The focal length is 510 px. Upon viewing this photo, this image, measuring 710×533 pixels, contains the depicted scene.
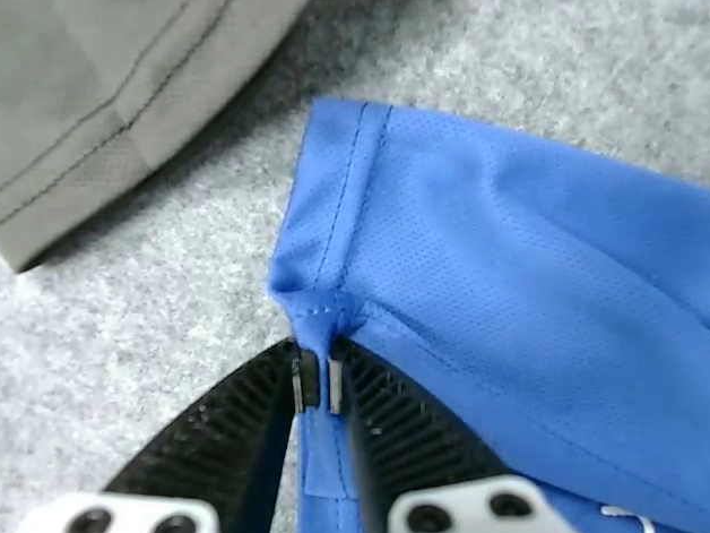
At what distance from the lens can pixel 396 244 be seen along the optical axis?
0.127 meters

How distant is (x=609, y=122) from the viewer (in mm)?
132

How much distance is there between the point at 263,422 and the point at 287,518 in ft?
0.168

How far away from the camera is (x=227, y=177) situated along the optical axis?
0.135 metres

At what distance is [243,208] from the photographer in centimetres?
13.5

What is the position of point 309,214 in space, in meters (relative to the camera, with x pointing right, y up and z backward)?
(-0.011, 0.013, -0.127)

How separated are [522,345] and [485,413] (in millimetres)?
20

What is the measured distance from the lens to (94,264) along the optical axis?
0.137 metres

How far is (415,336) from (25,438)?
0.111 metres

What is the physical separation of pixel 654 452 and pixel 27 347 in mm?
165

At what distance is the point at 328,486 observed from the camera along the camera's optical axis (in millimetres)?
130

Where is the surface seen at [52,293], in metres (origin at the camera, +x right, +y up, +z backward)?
(-0.082, -0.007, -0.138)

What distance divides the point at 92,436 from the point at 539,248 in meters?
0.127

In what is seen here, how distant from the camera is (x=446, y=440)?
0.300ft

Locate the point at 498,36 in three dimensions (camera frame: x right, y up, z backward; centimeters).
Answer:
(3.6, 5.8, -13.1)

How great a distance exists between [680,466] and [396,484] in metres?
0.088

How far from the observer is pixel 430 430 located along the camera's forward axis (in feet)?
0.309

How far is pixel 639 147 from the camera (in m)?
0.132
